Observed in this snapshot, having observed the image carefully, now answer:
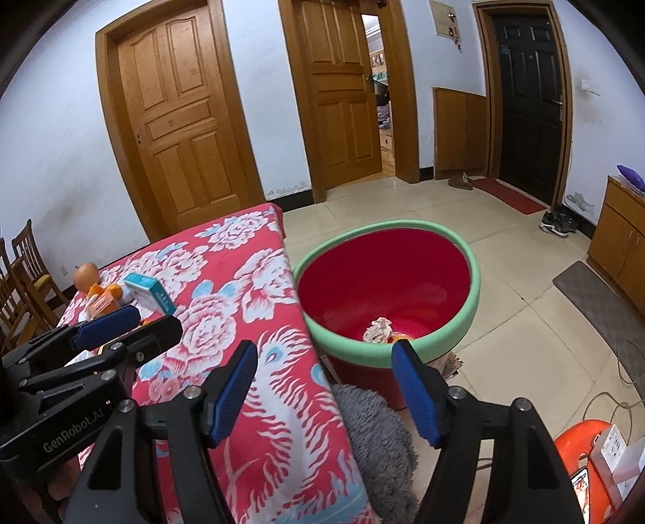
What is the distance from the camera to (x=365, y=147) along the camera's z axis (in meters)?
2.04

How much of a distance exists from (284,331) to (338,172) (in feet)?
6.76

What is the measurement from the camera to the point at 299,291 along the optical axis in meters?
0.33

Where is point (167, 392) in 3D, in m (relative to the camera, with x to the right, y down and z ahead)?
(-0.144, 0.105, 0.180)

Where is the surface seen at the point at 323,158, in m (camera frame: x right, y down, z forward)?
(0.002, -1.009, 1.872)

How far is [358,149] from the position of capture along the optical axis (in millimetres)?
2010

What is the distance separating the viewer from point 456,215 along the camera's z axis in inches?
56.99

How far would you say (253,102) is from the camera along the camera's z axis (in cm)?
124.8

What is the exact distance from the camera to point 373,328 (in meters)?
0.48

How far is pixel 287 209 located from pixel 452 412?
185.0 cm

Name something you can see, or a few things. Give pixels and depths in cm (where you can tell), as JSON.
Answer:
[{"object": "orange stool", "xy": [572, 451]}, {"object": "grey fluffy mat", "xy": [374, 423], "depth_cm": 17.9}]

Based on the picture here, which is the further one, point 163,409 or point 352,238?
point 352,238

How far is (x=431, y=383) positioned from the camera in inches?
3.13

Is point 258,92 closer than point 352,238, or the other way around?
point 352,238

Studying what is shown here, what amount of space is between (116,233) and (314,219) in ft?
5.16

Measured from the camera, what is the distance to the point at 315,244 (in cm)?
137.8

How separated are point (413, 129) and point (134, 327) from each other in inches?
85.03

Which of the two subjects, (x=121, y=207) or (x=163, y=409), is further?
(x=121, y=207)
